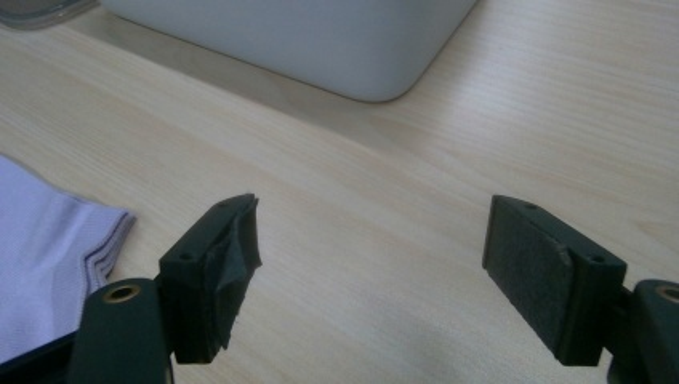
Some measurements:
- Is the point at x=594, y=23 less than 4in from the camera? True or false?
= False
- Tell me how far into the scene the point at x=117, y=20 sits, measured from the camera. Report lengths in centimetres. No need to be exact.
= 30
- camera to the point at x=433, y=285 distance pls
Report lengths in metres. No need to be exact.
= 0.15
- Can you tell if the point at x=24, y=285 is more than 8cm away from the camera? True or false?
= True
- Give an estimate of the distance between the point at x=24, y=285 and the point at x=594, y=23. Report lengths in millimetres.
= 377
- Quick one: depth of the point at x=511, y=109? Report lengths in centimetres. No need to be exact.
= 20
